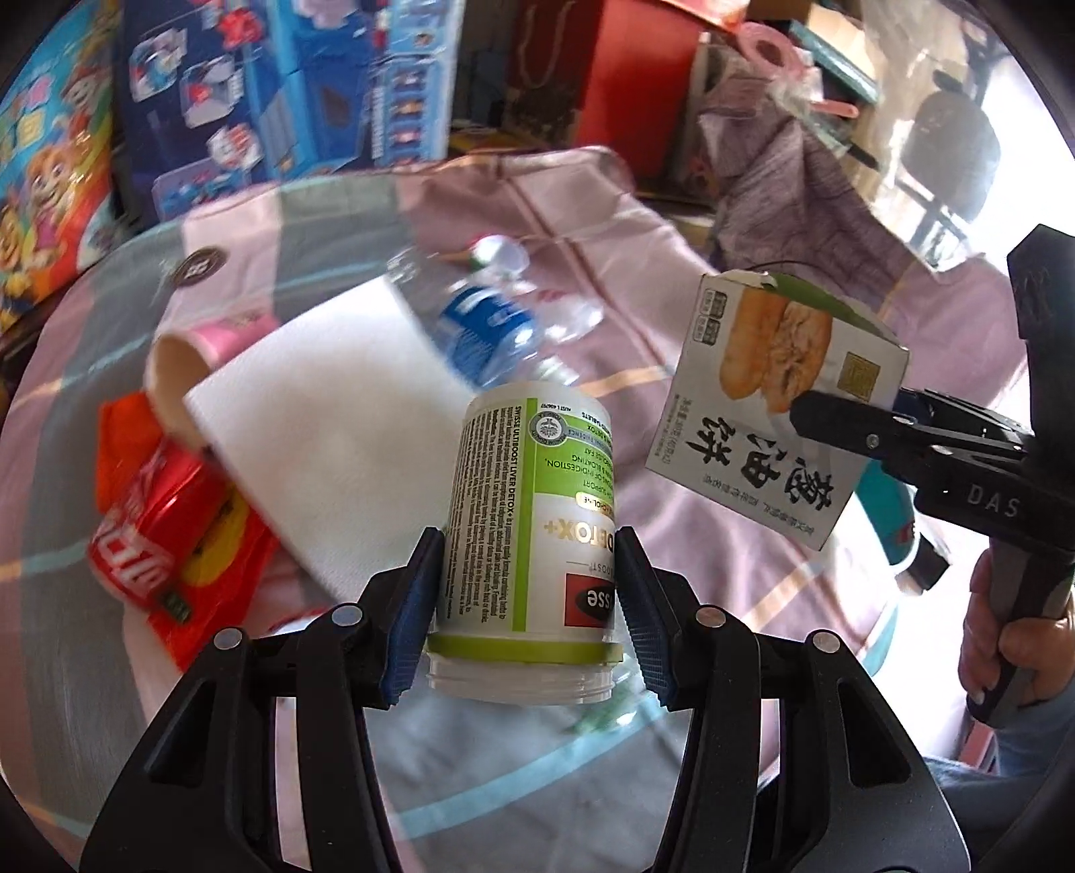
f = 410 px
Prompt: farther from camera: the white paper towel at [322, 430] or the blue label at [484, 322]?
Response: the blue label

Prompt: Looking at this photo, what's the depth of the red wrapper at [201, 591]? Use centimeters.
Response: 16.0 cm

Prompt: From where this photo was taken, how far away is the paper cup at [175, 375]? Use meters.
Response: 0.179 m

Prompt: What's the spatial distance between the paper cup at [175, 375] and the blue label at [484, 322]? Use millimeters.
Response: 197 mm

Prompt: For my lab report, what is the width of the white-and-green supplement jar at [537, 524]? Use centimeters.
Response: 4.4 cm

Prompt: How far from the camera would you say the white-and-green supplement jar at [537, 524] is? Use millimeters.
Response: 98 mm

